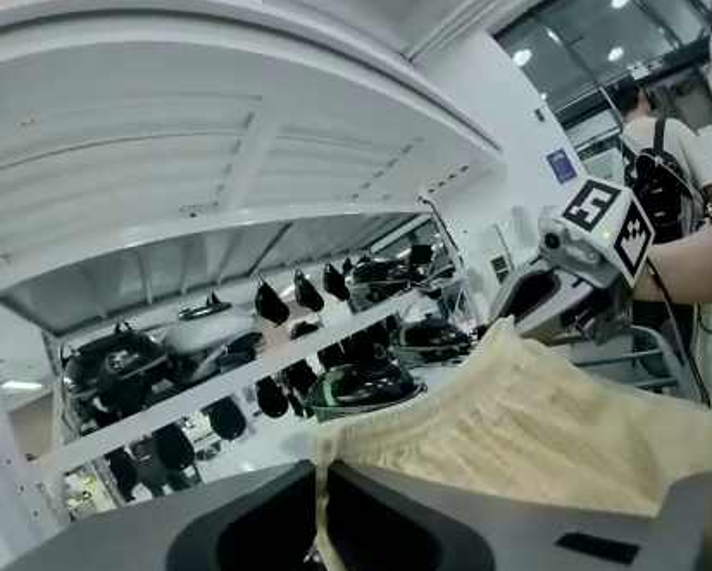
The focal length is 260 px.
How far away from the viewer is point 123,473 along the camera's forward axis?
611 millimetres

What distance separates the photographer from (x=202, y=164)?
173.3cm

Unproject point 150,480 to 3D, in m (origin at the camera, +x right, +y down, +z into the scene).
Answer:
(-1.993, 1.869, 1.615)

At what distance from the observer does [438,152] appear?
3.317 meters

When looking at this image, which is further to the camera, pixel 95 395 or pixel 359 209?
pixel 359 209

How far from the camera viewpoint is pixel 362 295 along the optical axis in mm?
1370

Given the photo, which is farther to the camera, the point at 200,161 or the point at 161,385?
the point at 200,161

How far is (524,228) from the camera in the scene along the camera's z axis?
3777 mm

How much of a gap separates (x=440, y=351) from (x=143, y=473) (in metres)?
2.915

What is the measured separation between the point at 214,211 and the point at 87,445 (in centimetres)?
243.8

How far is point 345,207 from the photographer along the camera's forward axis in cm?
105.7

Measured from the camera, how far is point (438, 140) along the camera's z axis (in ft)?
8.122

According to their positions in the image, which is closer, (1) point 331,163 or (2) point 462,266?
(2) point 462,266

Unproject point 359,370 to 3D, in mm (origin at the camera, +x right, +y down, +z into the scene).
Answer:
(18, 333, 994)

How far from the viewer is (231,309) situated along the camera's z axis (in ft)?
2.494

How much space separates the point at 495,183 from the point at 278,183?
138.52 inches

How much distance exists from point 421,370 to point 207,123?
2006 mm

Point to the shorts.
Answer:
[542, 442]
